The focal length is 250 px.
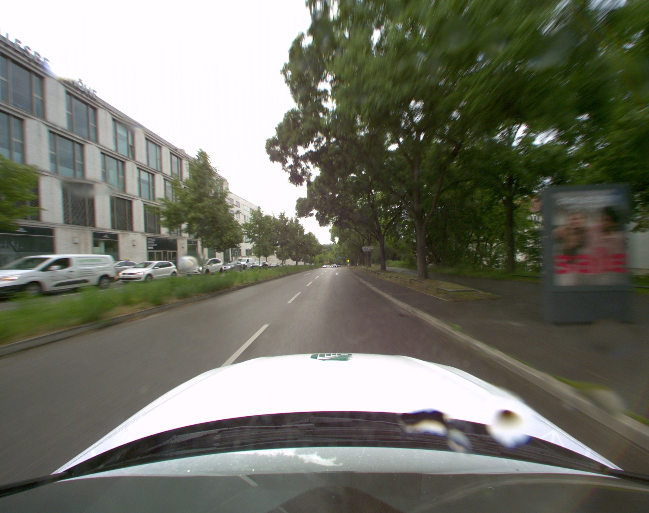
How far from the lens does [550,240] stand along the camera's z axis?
465 cm

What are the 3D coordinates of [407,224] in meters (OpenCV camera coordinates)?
(10.56, -3.97, 31.80)

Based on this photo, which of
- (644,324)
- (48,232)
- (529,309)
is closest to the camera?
(644,324)

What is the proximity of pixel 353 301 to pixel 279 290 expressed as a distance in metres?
4.98

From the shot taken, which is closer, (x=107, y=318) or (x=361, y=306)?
(x=107, y=318)

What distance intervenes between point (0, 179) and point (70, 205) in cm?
1243

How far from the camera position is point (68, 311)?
542 centimetres

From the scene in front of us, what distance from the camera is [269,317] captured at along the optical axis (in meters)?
6.82

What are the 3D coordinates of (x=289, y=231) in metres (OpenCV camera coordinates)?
(-4.21, -3.06, 30.88)

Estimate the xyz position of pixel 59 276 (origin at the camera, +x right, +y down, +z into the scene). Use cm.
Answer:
(-1172, 87, 1141)

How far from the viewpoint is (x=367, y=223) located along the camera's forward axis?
23.8 metres

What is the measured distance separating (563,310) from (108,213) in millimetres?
33191

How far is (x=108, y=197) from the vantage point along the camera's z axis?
25.2 m

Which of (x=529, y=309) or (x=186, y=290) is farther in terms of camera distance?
(x=186, y=290)

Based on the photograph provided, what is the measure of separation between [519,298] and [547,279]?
3.20 m

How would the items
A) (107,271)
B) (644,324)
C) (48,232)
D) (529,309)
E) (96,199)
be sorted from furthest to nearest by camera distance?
1. (96,199)
2. (48,232)
3. (107,271)
4. (529,309)
5. (644,324)

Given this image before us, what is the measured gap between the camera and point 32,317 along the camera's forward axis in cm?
578

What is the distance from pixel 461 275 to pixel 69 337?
18761 mm

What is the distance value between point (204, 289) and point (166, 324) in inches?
188

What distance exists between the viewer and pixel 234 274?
16.8 m

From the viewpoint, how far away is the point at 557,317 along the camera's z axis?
4.62 meters

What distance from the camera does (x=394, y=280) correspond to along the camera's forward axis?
14.7m

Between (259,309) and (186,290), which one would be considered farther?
(186,290)
